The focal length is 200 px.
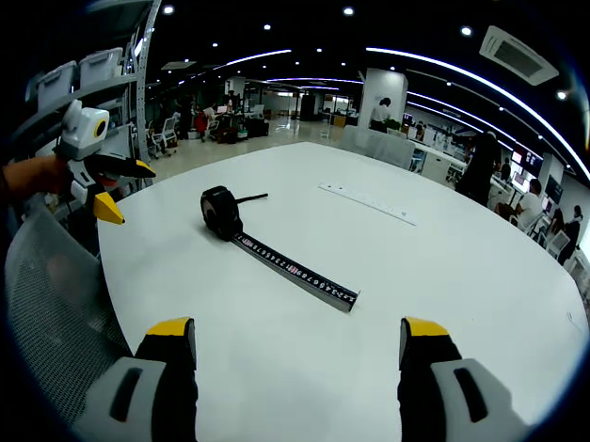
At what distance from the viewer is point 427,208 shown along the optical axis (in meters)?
0.553

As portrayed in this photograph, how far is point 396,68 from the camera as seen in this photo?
3.536 m

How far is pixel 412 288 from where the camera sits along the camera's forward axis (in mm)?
277

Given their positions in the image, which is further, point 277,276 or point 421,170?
point 421,170

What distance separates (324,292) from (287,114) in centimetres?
583.3

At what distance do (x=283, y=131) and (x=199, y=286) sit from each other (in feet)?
17.226

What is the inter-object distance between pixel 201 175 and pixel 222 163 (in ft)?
0.477

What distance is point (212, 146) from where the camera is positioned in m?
3.811

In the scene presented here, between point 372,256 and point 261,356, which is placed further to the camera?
point 372,256

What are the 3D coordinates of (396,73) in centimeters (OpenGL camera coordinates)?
(262.0, 392.7, -366.5)

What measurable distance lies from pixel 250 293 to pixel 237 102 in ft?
17.629

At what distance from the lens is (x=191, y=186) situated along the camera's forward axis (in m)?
0.539

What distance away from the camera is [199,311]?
0.730 feet

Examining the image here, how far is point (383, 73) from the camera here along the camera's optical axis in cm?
384.5

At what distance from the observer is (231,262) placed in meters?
0.305

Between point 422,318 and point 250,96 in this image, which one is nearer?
point 422,318

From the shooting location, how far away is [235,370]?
16.4 cm

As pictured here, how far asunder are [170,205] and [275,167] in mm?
394

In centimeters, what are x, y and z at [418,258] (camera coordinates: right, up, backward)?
(24.9, -7.4, -34.4)

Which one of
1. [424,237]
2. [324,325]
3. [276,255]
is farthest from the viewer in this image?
[424,237]

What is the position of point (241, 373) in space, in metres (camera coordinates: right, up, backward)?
(-0.060, -0.164, -0.162)

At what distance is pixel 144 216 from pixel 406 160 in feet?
3.886

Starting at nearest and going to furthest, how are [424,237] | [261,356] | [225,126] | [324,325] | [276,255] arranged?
[261,356]
[324,325]
[276,255]
[424,237]
[225,126]
